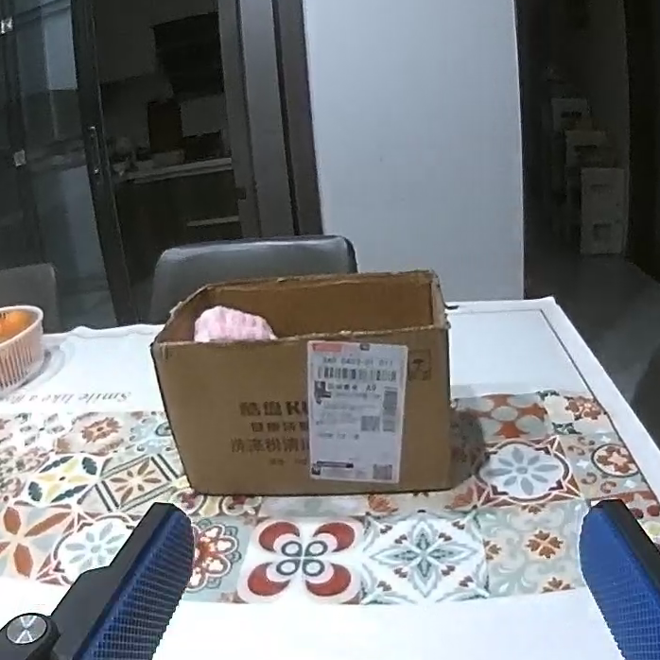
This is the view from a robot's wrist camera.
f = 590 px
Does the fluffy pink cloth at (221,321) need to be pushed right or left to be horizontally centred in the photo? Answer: right
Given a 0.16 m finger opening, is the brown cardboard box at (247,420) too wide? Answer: yes
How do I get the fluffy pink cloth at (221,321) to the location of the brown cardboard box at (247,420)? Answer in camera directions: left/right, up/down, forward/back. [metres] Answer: right 0.035 m, down 0.080 m and back 0.052 m
